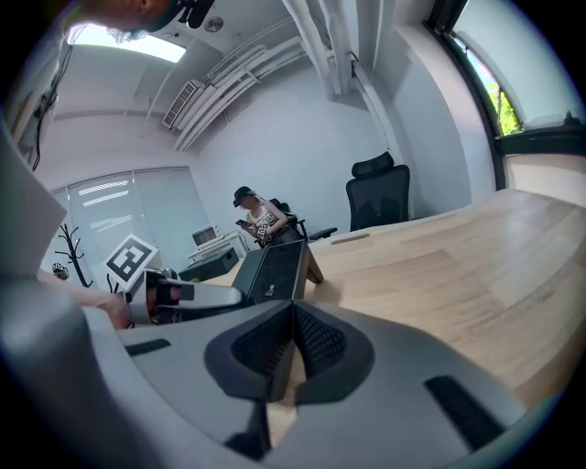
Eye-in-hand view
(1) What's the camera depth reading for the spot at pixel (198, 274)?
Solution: Its depth is about 48 cm.
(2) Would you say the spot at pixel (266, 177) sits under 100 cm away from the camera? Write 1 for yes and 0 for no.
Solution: 0
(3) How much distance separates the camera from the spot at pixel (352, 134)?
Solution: Somewhere near 135 cm.
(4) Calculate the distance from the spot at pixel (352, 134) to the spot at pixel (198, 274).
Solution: About 192 cm.
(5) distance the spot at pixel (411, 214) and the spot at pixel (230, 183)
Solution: About 255 cm.
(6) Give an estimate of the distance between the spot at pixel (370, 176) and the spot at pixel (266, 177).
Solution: Close to 144 cm.
